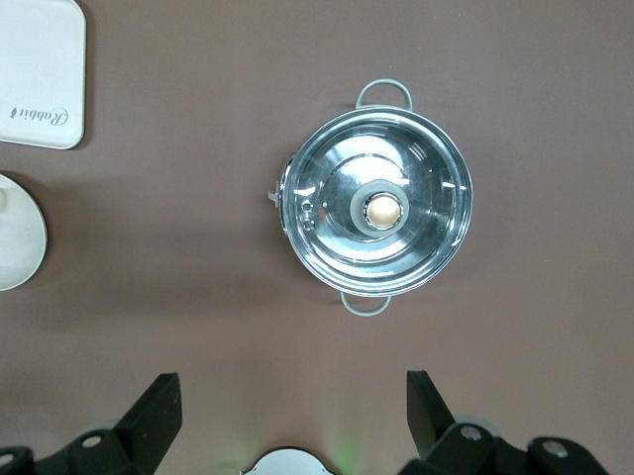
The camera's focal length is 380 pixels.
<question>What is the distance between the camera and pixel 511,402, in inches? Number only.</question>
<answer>27.0</answer>
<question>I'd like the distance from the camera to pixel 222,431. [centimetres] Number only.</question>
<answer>69.6</answer>
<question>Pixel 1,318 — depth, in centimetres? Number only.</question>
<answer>65.3</answer>
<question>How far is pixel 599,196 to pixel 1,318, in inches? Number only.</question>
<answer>40.2</answer>
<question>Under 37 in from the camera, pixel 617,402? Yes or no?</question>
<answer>yes</answer>
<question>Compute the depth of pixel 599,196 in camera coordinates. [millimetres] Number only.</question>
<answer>614</answer>
